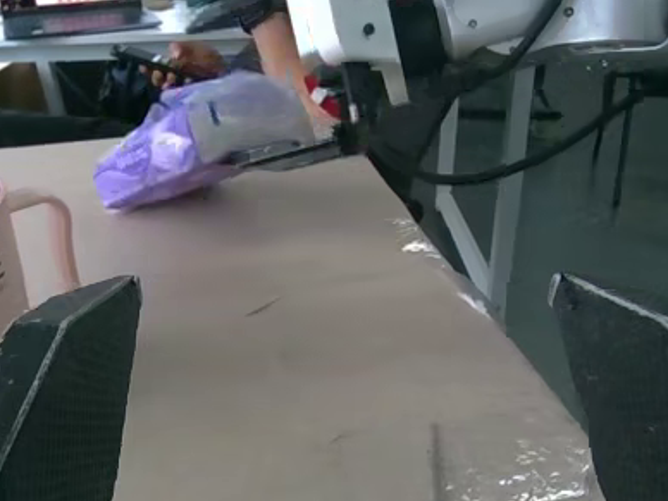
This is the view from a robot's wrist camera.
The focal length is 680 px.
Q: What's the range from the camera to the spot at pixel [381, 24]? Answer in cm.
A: 35 cm
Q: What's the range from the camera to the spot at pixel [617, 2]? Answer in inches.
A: 13 in
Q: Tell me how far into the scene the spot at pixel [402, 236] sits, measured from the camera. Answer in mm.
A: 435 mm
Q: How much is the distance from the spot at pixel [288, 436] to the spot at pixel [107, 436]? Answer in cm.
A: 20 cm
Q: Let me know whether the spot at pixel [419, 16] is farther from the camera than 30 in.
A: nope
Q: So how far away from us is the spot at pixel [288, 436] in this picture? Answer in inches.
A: 11 in
